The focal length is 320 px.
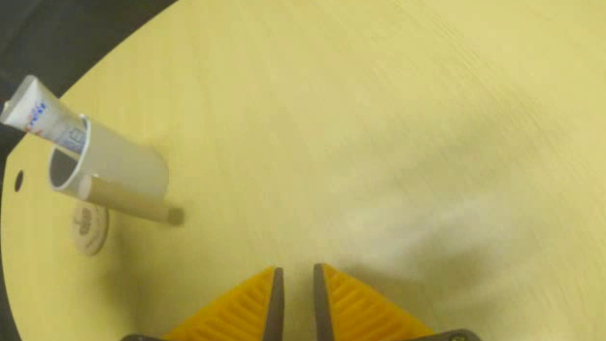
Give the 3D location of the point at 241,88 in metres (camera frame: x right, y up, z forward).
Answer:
(-0.059, 0.090, 0.296)

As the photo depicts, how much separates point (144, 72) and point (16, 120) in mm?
273

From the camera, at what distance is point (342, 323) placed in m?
0.102

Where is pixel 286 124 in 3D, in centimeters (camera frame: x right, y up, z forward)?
(-1.3, 4.2, 25.7)

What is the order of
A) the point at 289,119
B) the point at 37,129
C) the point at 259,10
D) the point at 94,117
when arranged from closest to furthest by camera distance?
1. the point at 37,129
2. the point at 289,119
3. the point at 259,10
4. the point at 94,117

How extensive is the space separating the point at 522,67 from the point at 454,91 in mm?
66

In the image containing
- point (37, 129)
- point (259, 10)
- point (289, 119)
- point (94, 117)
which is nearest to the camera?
point (37, 129)

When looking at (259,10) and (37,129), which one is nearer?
(37,129)

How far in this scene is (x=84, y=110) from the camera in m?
0.434

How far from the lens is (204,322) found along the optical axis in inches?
3.87

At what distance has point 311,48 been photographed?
0.282m

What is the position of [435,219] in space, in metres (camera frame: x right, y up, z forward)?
(0.083, -0.035, 0.186)

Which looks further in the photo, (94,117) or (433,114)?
(94,117)

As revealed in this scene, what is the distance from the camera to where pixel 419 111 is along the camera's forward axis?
0.217m

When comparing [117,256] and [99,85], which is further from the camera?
[99,85]

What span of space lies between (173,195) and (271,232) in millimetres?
112

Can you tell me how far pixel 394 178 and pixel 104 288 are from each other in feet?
0.999

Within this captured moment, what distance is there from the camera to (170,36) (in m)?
0.409

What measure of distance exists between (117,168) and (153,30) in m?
0.356

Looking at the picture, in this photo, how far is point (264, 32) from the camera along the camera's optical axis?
12.60 inches

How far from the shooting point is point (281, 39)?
30.4cm

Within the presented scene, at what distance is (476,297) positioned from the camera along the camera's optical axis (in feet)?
0.513

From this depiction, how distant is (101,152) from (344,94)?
7.88 inches
